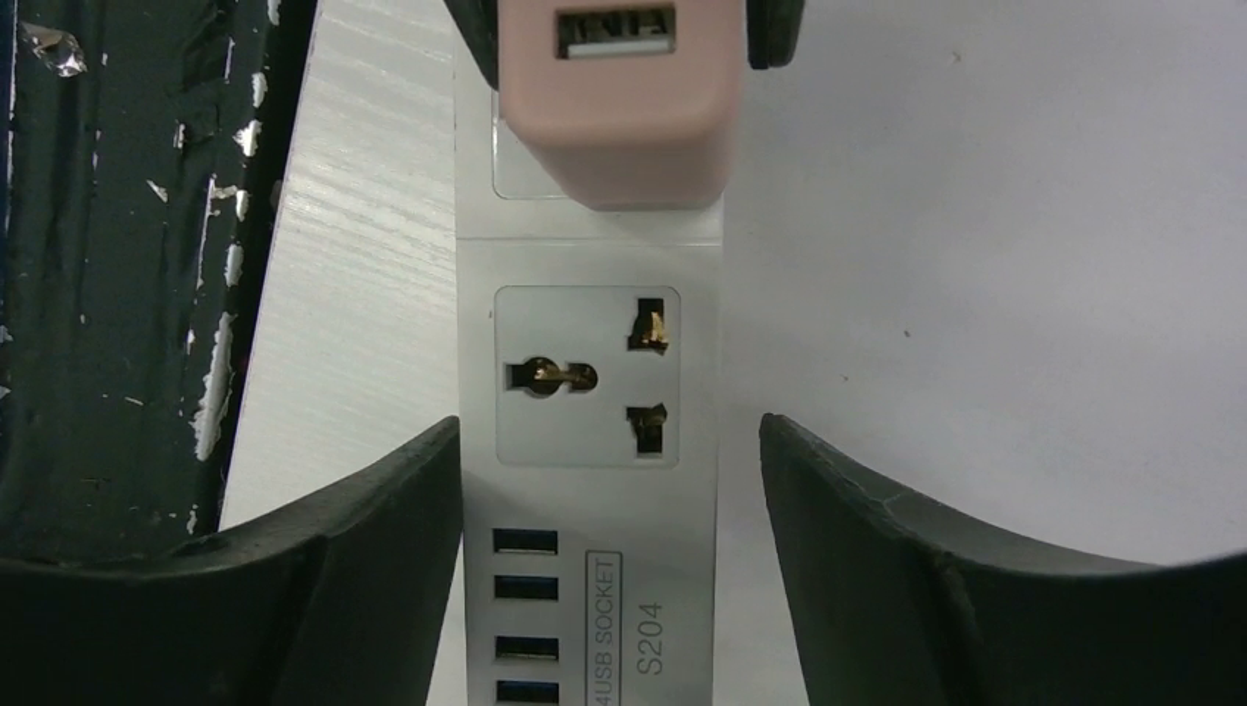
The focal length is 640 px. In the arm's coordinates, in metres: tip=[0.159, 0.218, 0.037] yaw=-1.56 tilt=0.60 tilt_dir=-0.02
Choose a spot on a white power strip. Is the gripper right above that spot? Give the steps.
White power strip: at (586, 286)
Spot straight below the gripper: (613, 426)
Offset right in the image ≈ -0.005 m
Offset up in the image ≈ 0.038 m
Image right, in the arm's axes = (cos(yaw), sin(yaw)) = (cos(-1.56), sin(-1.56)) = (0.011, -1.000)
Image up, in the arm's axes = (-sin(yaw), cos(yaw)) = (1.000, 0.011)
Move = offset right * image right + offset up * image up = -0.005 * (0.011, -1.000) + 0.038 * (1.000, 0.011) = (0.038, 0.005) m
New position = tip + move = (0.159, 0.218) + (0.038, 0.005) = (0.197, 0.223) m
Distance to move = sqrt(0.038^2 + 0.005^2) = 0.038 m
Lined up (within 0.02 m)? 0.038 >= 0.02, so no
